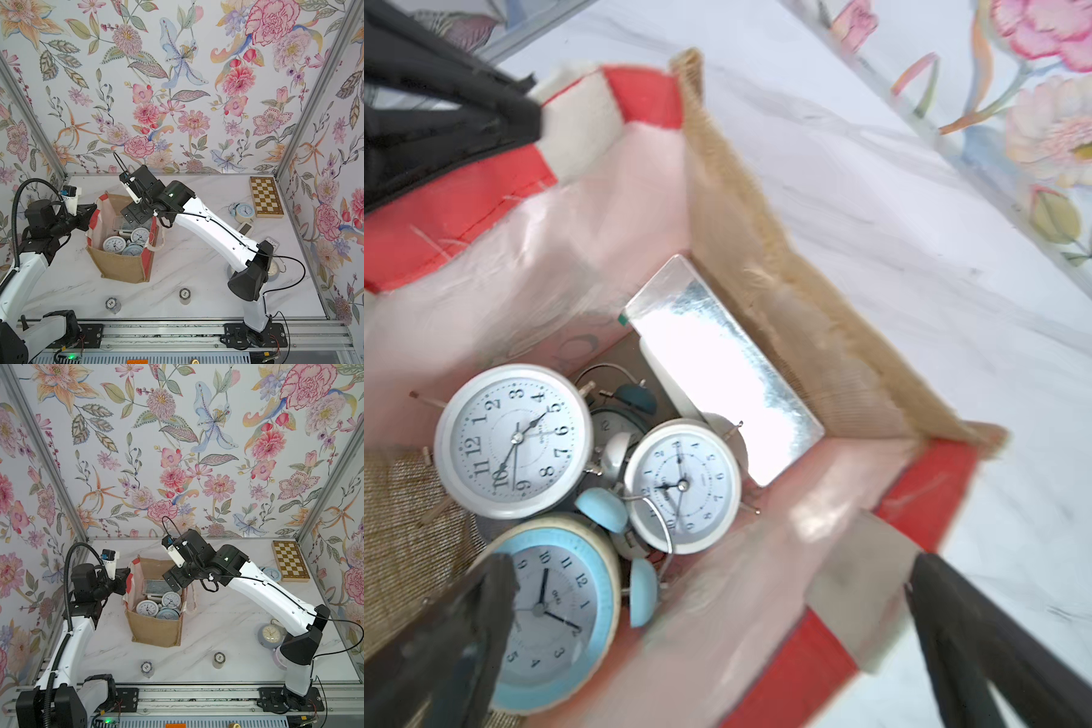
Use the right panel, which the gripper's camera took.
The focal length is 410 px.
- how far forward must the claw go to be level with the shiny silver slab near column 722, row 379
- Something like 0.194 m.
